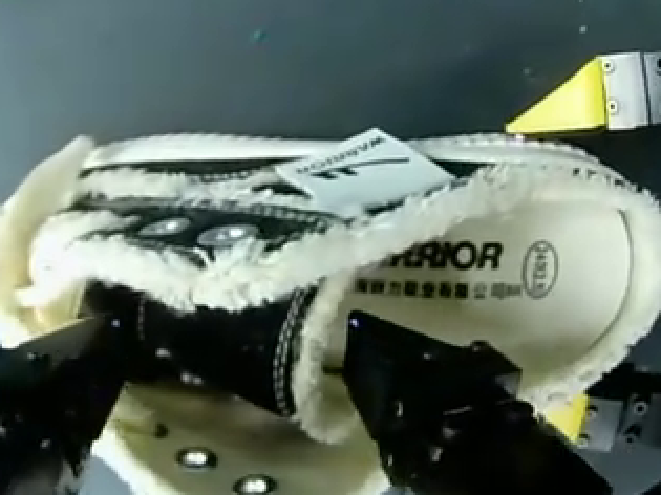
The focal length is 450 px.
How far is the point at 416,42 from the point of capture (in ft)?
0.489

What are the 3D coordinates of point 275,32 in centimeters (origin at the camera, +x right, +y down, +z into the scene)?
(-1.9, -8.2, 15.6)

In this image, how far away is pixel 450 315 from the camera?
0.129 meters

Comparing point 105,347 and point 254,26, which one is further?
point 254,26

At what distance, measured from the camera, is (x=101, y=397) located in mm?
87

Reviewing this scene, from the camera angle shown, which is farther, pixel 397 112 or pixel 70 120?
pixel 70 120

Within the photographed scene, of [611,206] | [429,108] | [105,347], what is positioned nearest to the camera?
[105,347]

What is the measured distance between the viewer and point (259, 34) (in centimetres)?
15.8

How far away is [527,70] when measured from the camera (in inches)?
5.66

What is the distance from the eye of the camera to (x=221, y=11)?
158 millimetres

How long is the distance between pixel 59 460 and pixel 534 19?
192mm

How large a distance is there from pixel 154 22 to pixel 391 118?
0.110m

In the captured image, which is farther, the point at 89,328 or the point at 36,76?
the point at 36,76

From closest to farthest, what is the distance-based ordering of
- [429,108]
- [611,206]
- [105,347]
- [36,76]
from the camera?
[105,347], [611,206], [429,108], [36,76]

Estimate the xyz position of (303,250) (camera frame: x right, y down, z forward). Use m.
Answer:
(-0.006, 0.001, 0.091)

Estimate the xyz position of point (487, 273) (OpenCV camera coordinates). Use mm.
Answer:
(46, 9, 125)

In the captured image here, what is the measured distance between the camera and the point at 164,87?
16.9 centimetres

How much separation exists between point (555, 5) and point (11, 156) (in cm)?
27.2

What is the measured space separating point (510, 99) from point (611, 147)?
46mm

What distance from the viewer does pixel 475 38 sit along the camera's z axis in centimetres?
14.5

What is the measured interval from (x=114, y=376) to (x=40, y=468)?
0.036 metres

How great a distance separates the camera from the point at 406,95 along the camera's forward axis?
154mm

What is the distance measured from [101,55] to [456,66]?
0.156 metres
